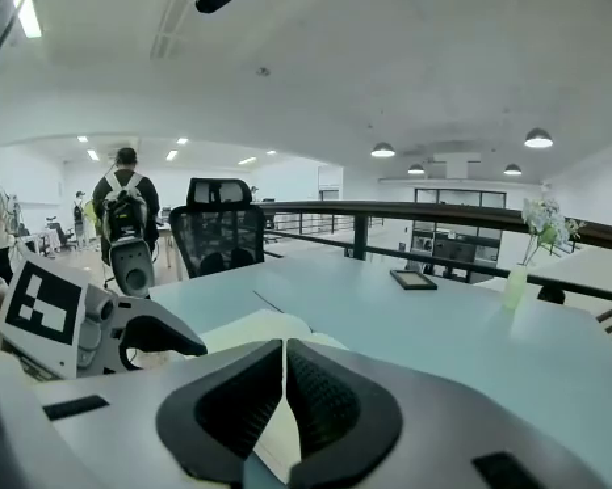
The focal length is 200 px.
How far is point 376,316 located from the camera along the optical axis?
1.440ft

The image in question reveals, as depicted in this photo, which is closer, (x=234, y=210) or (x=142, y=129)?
(x=234, y=210)

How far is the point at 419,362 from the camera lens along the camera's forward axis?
0.949ft

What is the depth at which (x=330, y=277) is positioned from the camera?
677 mm

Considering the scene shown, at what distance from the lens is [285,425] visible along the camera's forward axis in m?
0.19

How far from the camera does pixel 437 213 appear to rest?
2.353ft

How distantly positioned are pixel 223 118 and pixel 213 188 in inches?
106.15

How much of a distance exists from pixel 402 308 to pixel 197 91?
11.639ft

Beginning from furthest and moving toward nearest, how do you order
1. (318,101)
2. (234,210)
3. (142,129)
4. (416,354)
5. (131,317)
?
(318,101), (142,129), (234,210), (416,354), (131,317)

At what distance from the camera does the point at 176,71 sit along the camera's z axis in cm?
191.3

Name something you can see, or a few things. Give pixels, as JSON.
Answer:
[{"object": "mesh office chair", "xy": [214, 236]}]

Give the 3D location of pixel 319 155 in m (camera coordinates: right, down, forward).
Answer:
(0.347, -2.114, 4.495)

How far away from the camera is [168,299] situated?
0.46 m

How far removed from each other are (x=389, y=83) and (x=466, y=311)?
156.34 inches

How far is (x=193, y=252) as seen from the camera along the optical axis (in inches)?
33.37

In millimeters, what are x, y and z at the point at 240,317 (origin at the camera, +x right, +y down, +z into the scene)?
(-141, 163, 409)

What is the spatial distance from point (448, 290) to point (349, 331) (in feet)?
1.33

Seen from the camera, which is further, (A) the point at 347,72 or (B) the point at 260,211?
(A) the point at 347,72
